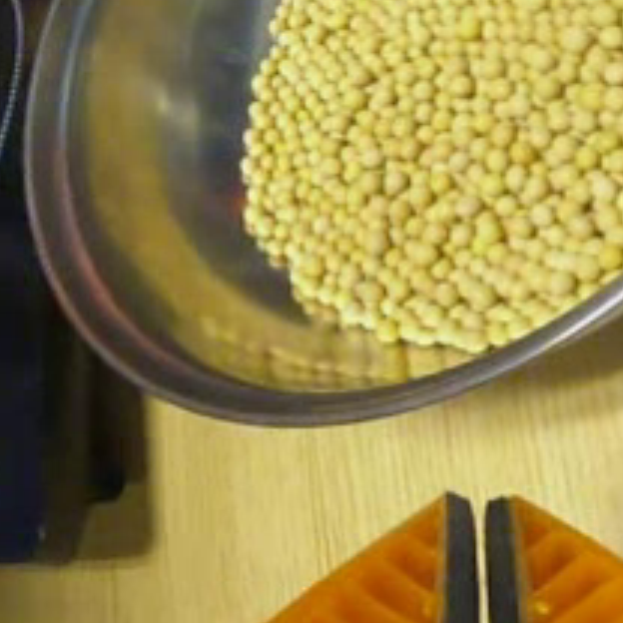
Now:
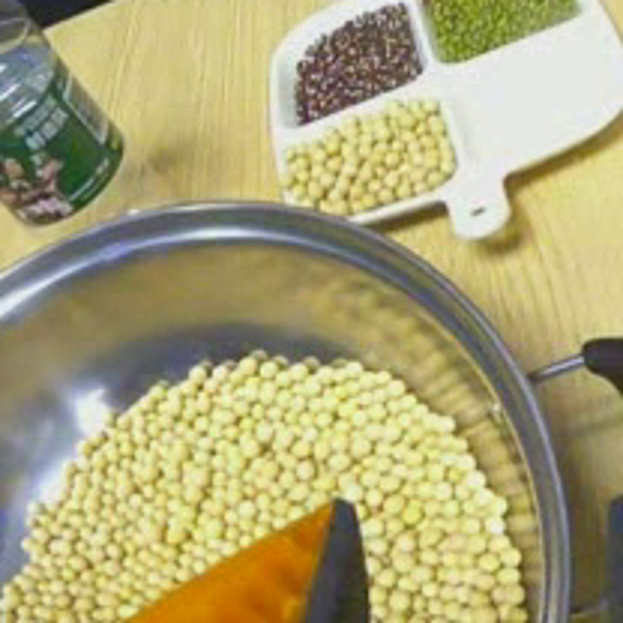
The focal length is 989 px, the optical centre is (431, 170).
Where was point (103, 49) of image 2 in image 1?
out of view
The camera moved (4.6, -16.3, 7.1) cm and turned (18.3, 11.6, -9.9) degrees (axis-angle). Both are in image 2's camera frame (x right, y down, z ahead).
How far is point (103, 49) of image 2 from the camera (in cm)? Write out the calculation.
Match in image 1: out of view, so can't triangulate
Depth ≈ 56.8 cm
